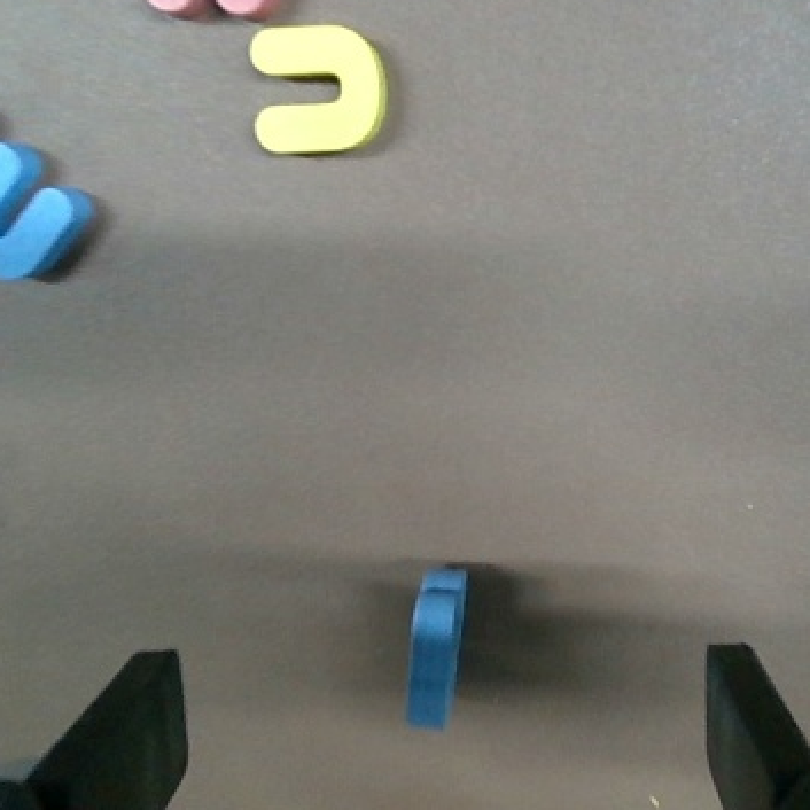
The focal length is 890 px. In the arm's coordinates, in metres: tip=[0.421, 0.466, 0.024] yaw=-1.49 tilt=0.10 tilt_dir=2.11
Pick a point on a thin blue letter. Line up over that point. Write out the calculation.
Thin blue letter: pixel (439, 641)
Spot straight below the gripper: (452, 639)
Gap right in the image ~ -0.003 m
Gap up in the image ~ -0.001 m
Image right, in the arm's axes = (cos(yaw), sin(yaw)) = (cos(-1.49), sin(-1.49)) = (0.081, -0.997)
Image up, in the arm's axes = (-sin(yaw), cos(yaw)) = (0.997, 0.081)
Move = gap right * image right + gap up * image up = -0.003 * (0.081, -0.997) + (-0.001) * (0.997, 0.081) = (-0.001, 0.003) m
Goal = tip + move = (0.421, 0.466) + (-0.001, 0.003) = (0.420, 0.469) m
Distance to move = sqrt((-0.001)**2 + 0.003**2) = 0.003 m
Lined up before moving (within 0.02 m)? 0.003 < 0.02, so yes
